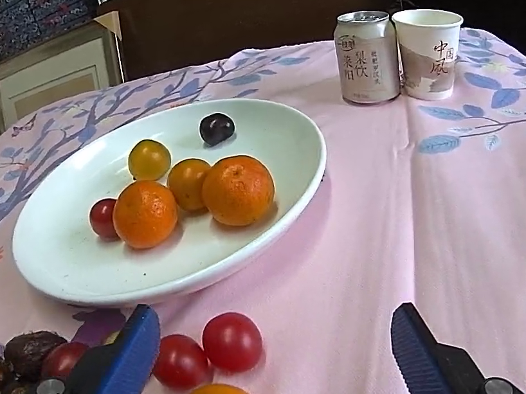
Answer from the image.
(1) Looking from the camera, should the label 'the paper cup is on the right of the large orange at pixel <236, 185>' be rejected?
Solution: no
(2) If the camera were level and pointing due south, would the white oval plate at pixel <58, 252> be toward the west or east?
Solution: east
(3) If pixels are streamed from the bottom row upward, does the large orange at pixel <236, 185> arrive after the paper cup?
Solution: no
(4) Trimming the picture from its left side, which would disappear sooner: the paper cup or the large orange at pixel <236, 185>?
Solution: the large orange
